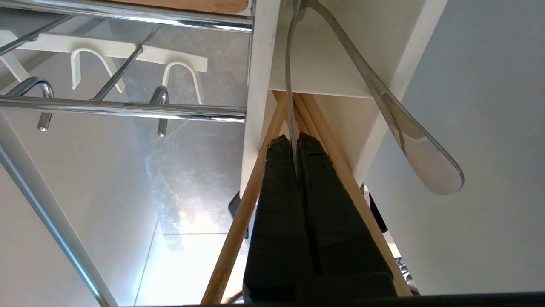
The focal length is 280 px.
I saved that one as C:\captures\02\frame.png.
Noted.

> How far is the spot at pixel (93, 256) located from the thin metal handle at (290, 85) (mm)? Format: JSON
{"value_mm": 542}
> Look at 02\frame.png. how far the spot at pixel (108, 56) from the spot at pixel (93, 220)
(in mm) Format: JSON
{"value_mm": 407}
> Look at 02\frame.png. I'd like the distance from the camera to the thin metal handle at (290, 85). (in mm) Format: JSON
{"value_mm": 146}
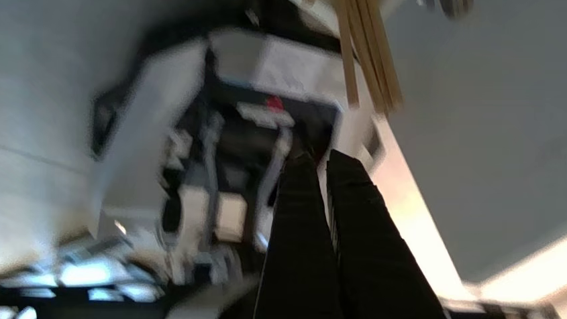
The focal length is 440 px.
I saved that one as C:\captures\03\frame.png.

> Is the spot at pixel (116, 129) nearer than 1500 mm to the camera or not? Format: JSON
{"value": true}
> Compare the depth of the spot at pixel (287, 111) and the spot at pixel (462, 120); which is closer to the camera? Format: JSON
{"value": "spot at pixel (462, 120)"}
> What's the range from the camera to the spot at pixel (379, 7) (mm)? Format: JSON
{"value_mm": 323}
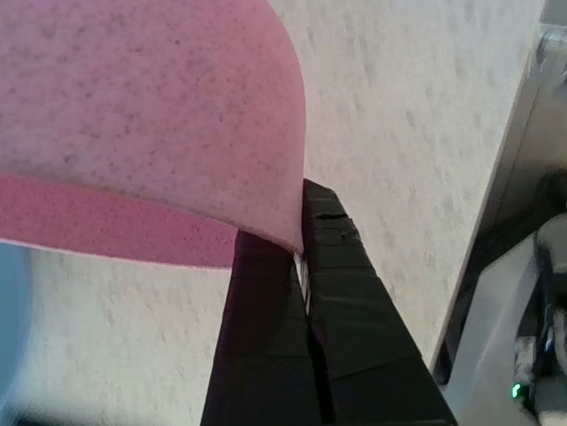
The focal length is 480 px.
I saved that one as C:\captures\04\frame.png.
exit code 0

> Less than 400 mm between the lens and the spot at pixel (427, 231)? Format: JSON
{"value": true}
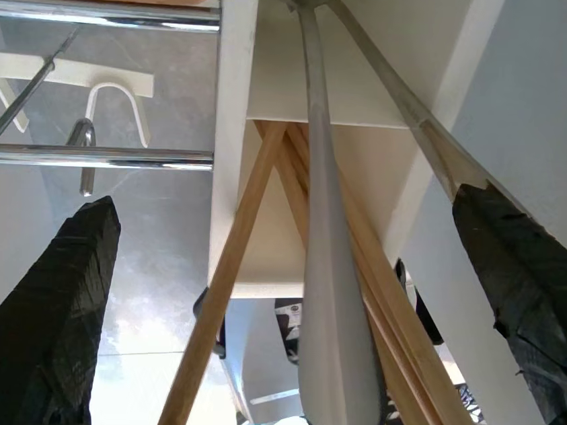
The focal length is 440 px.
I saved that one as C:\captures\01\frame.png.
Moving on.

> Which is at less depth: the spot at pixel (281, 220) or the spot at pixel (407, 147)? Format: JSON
{"value": "spot at pixel (407, 147)"}
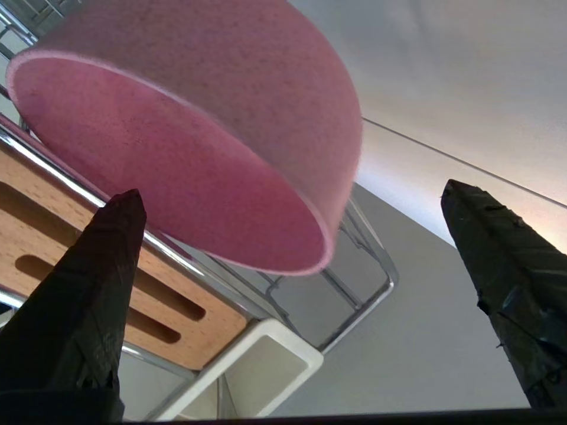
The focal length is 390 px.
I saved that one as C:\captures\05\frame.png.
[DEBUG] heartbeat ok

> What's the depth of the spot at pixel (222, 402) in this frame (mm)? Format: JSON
{"value_mm": 252}
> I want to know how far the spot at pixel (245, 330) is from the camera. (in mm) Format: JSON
{"value_mm": 209}
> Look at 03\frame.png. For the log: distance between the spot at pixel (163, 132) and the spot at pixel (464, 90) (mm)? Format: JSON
{"value_mm": 635}
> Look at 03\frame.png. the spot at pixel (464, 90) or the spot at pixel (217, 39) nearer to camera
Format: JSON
{"value": "spot at pixel (464, 90)"}
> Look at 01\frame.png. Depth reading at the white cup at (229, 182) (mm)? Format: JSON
{"value_mm": 154}
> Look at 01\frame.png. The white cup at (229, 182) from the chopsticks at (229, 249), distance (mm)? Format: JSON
{"value_mm": 23}
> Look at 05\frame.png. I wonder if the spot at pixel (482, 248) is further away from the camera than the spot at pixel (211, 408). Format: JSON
{"value": false}
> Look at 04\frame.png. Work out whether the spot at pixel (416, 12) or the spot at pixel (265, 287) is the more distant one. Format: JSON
{"value": "spot at pixel (416, 12)"}
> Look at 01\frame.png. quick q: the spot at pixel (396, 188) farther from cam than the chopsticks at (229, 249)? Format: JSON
{"value": true}
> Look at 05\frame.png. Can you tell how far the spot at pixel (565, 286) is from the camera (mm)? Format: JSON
{"value_mm": 81}
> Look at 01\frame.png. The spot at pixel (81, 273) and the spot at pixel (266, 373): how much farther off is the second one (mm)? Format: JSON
{"value_mm": 733}
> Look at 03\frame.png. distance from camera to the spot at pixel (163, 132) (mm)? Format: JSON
{"value_mm": 811}
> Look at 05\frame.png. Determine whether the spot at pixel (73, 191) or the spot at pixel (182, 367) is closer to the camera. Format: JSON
{"value": "spot at pixel (73, 191)"}
